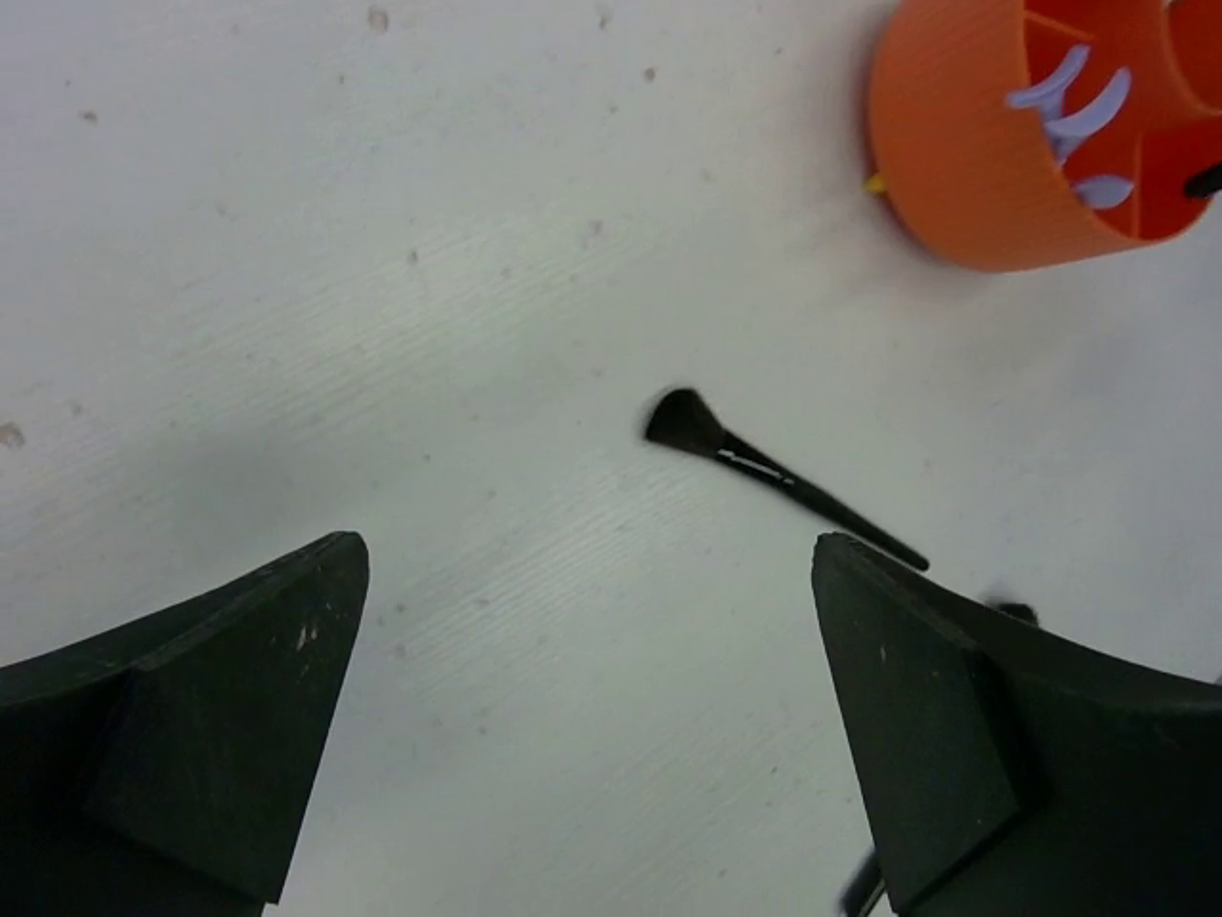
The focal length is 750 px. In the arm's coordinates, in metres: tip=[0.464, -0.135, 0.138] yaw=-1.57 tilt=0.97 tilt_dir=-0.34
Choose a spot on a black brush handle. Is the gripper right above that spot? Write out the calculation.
Black brush handle: at (739, 457)
Going straight down, the gripper lands at: (439, 517)
Gap right in the picture ≈ 0.128 m
Gap up in the picture ≈ 0.022 m
Picture right, in the arm's axes = (cos(yaw), sin(yaw)) = (cos(-1.57), sin(-1.57)) = (0.001, -1.000)
Picture up, in the arm's axes = (-sin(yaw), cos(yaw)) = (1.000, 0.001)
Move = gap right * picture right + gap up * picture up = 0.128 * (0.001, -1.000) + 0.022 * (1.000, 0.001) = (0.022, -0.128) m
New position = tip + move = (0.464, -0.135) + (0.022, -0.128) = (0.486, -0.263) m
Distance to move = sqrt(0.022^2 + (-0.128)^2) = 0.130 m
Lined up (within 0.02 m)? 0.130 >= 0.02, so no
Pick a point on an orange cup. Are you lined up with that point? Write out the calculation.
Orange cup: at (978, 186)
Going straight down, the gripper lands at: (439, 517)
Gap right in the picture ≈ 0.203 m
Gap up in the picture ≈ 0.131 m
Picture right, in the arm's axes = (cos(yaw), sin(yaw)) = (cos(-1.57), sin(-1.57)) = (0.001, -1.000)
Picture up, in the arm's axes = (-sin(yaw), cos(yaw)) = (1.000, 0.001)
Move = gap right * picture right + gap up * picture up = 0.203 * (0.001, -1.000) + 0.131 * (1.000, 0.001) = (0.131, -0.203) m
New position = tip + move = (0.464, -0.135) + (0.131, -0.203) = (0.595, -0.338) m
Distance to move = sqrt(0.131^2 + (-0.203)^2) = 0.242 m
Lined up (within 0.02 m)? 0.242 >= 0.02, so no
